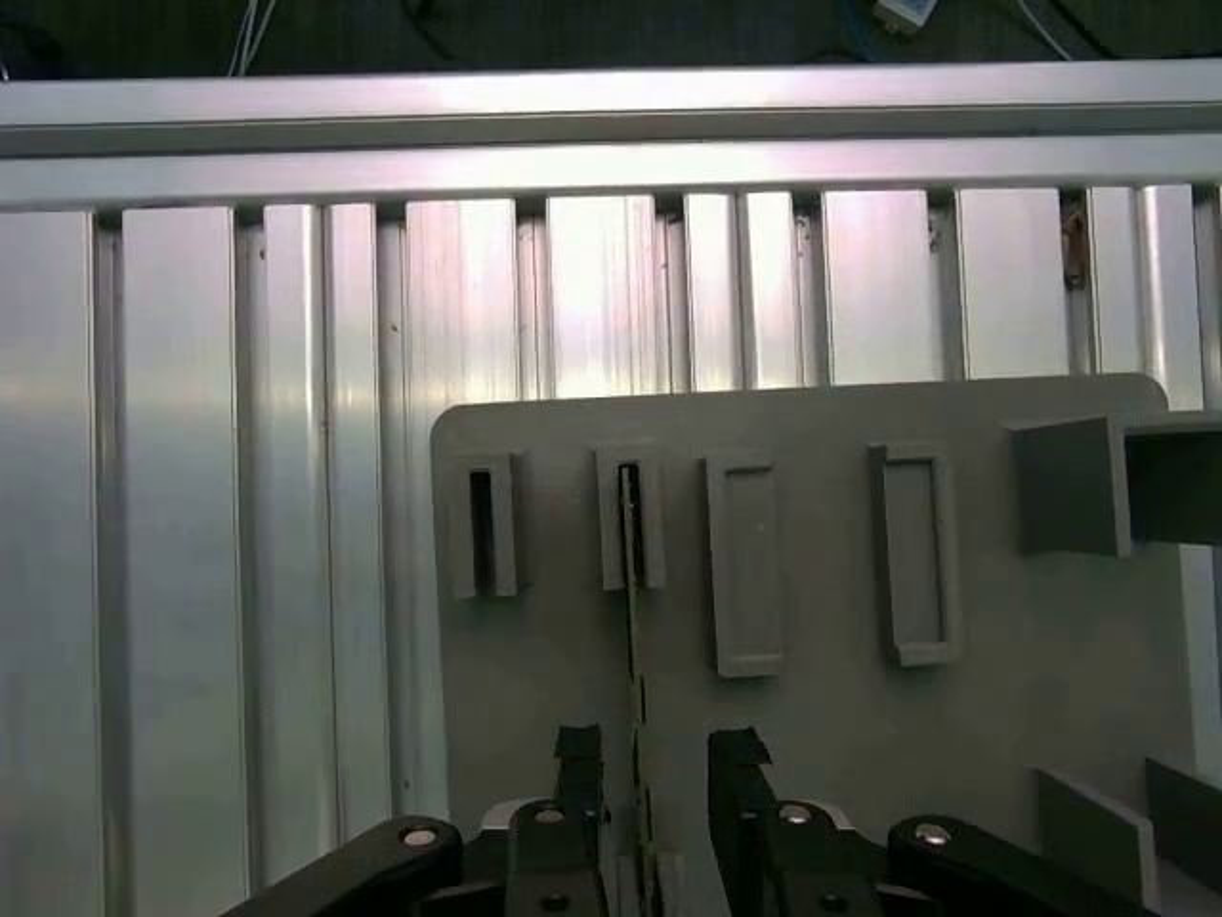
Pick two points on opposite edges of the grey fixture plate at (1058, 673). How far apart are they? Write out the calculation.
Actual size ≈ 20.6 cm
Edges: (443, 666), (1183, 629)
Apparent size = sqrt((1183 - 443)^2 + (666 - 629)^2) = 741 px
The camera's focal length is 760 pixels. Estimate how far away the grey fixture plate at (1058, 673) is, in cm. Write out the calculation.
Depth = focal length * actual size / apparent size = 760 * 20.6 / 741 = 21.1 cm
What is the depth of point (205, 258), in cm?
21.3
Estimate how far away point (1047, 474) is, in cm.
19.5
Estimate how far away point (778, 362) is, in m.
0.216
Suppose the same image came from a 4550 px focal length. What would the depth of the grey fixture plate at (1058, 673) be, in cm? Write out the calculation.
Depth = focal length * actual size / apparent size = 4550 * 20.6 / 741 = 126.5 cm
